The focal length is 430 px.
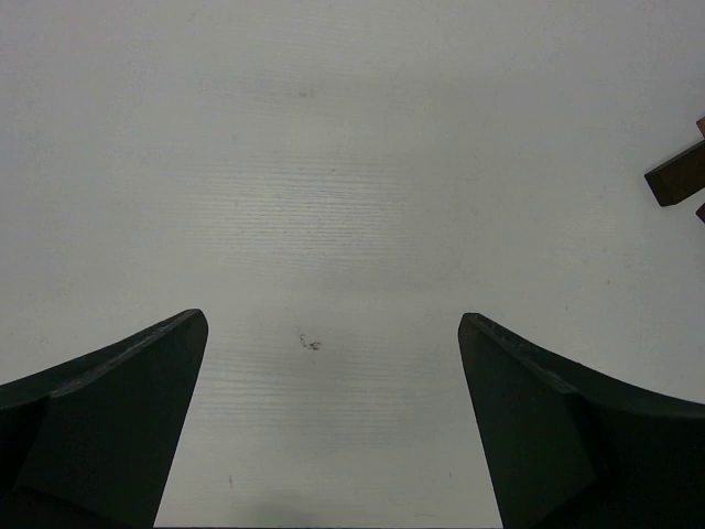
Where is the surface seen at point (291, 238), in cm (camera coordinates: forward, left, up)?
(31.7, 4.2, 2.4)

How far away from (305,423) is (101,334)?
161 mm

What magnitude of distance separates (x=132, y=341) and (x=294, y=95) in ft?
0.83

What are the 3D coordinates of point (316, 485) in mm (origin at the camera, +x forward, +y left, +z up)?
(319, 23, -159)

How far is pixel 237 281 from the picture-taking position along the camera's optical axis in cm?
31.4

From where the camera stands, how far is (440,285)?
324mm

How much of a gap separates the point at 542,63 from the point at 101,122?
1.093ft

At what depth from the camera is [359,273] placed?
320mm

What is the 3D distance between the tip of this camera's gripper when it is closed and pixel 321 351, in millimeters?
175

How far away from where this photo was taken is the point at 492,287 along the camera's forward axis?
0.33 meters

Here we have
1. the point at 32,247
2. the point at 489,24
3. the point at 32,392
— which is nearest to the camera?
the point at 32,392

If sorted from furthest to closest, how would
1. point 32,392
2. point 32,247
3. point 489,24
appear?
point 489,24 > point 32,247 > point 32,392

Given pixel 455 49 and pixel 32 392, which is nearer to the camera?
pixel 32 392

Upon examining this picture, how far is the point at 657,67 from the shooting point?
33.5 cm

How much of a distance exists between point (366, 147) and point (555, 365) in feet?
0.83

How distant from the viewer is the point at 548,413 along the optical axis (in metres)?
0.09

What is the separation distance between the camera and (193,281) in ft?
1.02

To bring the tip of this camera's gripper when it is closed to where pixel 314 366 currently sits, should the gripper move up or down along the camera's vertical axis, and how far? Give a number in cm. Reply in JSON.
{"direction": "down", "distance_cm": 5.3}

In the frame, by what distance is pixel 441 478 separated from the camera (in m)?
0.32

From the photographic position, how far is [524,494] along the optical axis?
9.6 centimetres

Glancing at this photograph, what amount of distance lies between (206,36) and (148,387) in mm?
292

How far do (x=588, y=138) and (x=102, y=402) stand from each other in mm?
364

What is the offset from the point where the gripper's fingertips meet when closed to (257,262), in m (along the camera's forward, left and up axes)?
(0.166, 0.061, 0.023)

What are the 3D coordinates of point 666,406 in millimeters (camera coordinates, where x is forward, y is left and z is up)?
(69, -52, -22)

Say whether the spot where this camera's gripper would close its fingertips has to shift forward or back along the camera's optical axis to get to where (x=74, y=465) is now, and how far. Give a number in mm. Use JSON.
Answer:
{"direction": "back", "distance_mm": 70}

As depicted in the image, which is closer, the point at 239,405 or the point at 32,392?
the point at 32,392

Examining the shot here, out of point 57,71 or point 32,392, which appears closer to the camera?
point 32,392
